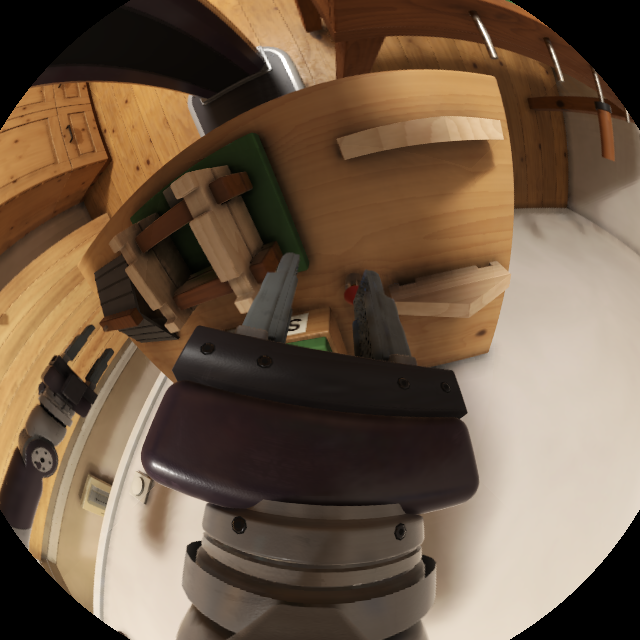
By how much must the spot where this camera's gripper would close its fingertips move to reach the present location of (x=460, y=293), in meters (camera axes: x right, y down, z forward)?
(0.147, -0.001, 0.059)

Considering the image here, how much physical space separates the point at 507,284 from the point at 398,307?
5.85 inches

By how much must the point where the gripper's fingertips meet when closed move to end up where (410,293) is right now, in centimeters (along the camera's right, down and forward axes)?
(9.7, -0.2, 8.9)

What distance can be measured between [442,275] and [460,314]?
59 mm

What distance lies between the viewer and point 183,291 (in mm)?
210

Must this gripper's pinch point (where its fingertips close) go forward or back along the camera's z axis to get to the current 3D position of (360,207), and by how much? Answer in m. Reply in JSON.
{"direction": "forward", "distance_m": 0.058}

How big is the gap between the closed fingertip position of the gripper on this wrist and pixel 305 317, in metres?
0.145

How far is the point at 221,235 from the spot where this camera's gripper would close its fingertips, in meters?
0.089

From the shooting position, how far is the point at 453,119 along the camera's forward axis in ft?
0.307

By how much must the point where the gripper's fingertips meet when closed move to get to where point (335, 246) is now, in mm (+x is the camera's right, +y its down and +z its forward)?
(12, -54, 90)

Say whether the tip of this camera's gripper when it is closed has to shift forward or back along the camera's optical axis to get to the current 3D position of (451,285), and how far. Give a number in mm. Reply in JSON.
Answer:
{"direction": "forward", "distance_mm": 73}

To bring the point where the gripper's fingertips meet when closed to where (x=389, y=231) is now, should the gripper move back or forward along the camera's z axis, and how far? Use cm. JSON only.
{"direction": "forward", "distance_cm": 7.2}

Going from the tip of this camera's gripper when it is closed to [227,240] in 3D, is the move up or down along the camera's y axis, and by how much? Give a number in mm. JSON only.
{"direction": "up", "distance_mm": 35}

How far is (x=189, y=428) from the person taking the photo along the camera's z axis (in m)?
0.041

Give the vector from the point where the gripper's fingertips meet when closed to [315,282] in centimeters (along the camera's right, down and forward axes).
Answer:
(-1.1, -1.8, 12.3)

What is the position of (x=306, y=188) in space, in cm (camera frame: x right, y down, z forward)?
(-1.4, -13.3, 20.0)

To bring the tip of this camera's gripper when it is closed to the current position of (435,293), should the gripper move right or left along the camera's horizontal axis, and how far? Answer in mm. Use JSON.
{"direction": "right", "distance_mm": 122}

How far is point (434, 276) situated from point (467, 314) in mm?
66

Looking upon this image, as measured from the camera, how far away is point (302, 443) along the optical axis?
0.046 m

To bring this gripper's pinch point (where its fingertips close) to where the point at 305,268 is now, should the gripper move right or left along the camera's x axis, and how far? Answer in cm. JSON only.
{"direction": "left", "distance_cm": 2.2}
